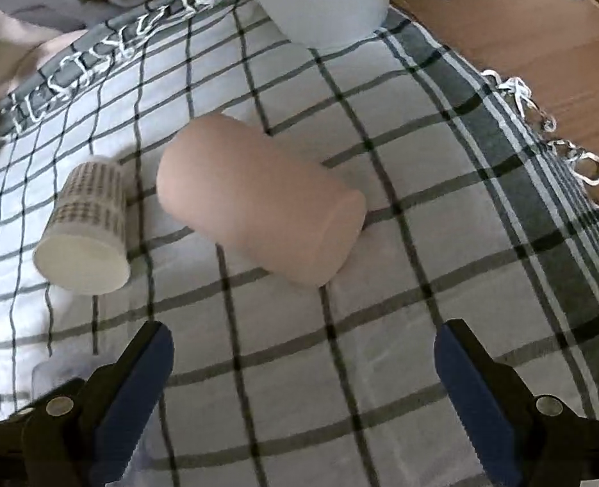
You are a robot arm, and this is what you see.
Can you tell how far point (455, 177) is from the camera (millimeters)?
Approx. 224 millimeters.
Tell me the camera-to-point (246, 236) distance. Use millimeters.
Approx. 201 millimeters.
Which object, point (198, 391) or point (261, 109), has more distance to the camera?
Point (261, 109).
